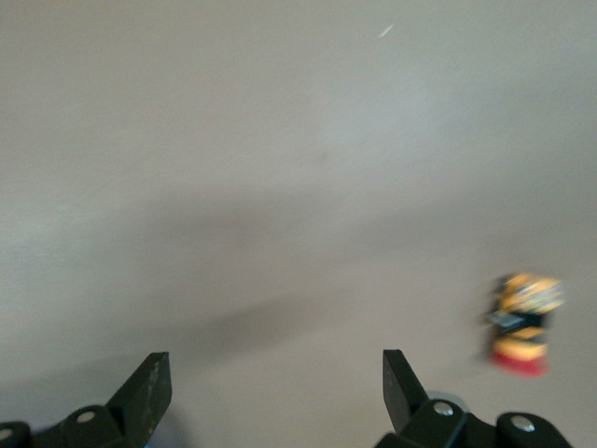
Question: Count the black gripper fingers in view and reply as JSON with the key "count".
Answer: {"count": 2}

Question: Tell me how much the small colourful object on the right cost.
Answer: Can't tell from the photo.

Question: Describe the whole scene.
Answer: A plain, pale grey surface with soft shadows fills most of the view. Two black gripper fingers reach in from the bottom edge, and a small, blurry object in orange, black and red sits on the right. The rest of the surface looks empty.

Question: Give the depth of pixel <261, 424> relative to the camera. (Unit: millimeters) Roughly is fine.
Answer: Approximately 310 mm

